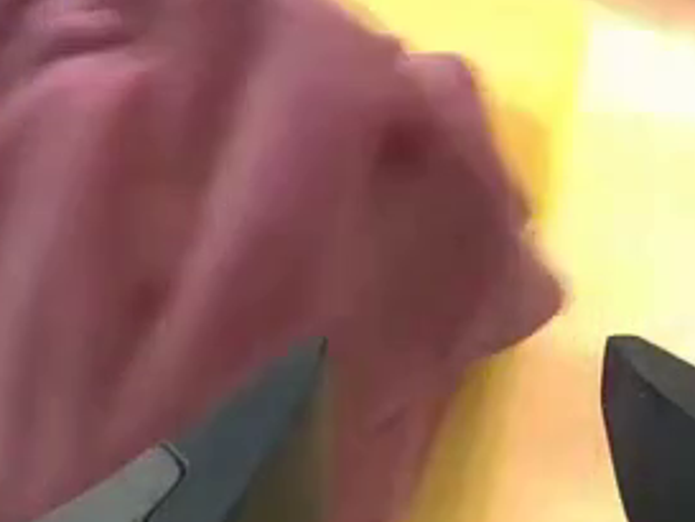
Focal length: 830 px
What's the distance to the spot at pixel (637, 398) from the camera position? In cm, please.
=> approx. 9.3 cm
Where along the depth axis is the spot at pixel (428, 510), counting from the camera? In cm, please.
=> approx. 27.7 cm
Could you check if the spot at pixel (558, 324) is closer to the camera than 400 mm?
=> yes
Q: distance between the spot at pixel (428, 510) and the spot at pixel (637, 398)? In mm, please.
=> approx. 196 mm
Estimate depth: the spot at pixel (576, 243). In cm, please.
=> approx. 29.0 cm
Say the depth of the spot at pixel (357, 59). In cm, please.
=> approx. 19.4 cm
